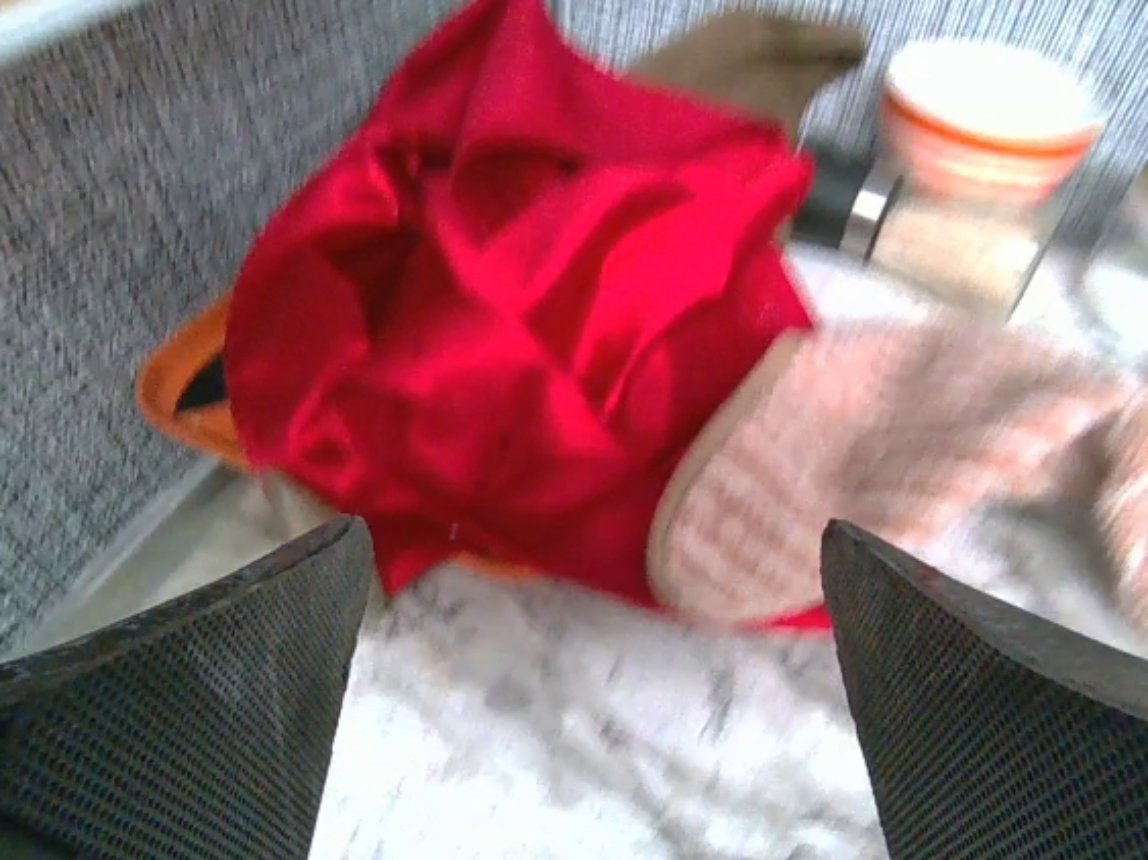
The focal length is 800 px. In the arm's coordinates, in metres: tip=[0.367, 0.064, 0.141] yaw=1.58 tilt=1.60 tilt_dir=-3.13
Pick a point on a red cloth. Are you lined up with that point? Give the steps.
Red cloth: pixel (490, 325)
Where the gripper would land if it went straight down: (560, 784)
Gap right in the image: about -0.030 m
Gap up in the image: about 0.134 m
Image right, in the arm's axes = (cos(yaw), sin(yaw)) = (cos(1.58), sin(1.58)) = (-0.009, 1.000)
Image up, in the arm's axes = (-sin(yaw), cos(yaw)) = (-1.000, -0.009)
Move = gap right * image right + gap up * image up = -0.030 * (-0.009, 1.000) + 0.134 * (-1.000, -0.009) = (-0.134, -0.031) m
New position = tip + move = (0.367, 0.064) + (-0.134, -0.031) = (0.233, 0.033) m
Length of the move = sqrt((-0.134)^2 + (-0.031)^2) = 0.138 m
Lined up (within 0.02 m)? 0.138 >= 0.02, so no
